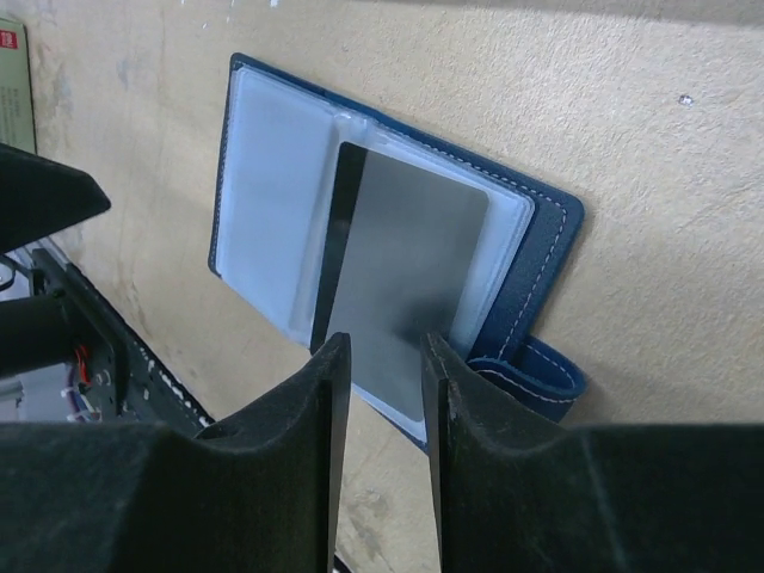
Question: Is 2 cm more than the distance from the fingertips to the grey card at column 418, row 220? Write 1 for yes and 0 for no.
Answer: 0

